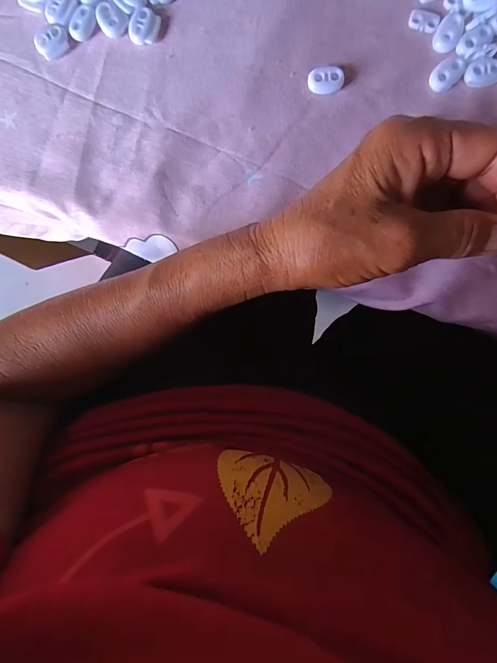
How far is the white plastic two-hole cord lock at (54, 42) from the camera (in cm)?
23.7
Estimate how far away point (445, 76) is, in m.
0.217
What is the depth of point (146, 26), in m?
0.230
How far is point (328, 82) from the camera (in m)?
0.222
